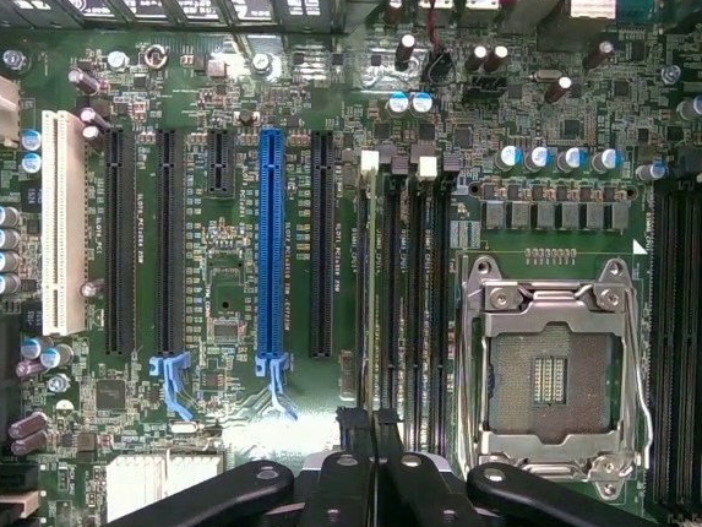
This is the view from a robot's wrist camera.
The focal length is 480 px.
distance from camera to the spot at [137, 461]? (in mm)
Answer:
192
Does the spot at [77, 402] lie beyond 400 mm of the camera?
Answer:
no
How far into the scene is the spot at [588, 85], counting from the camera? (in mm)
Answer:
203
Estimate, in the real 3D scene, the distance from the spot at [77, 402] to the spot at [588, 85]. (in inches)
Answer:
9.9
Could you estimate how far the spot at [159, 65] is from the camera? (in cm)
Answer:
19.8
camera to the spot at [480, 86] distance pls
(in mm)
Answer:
196
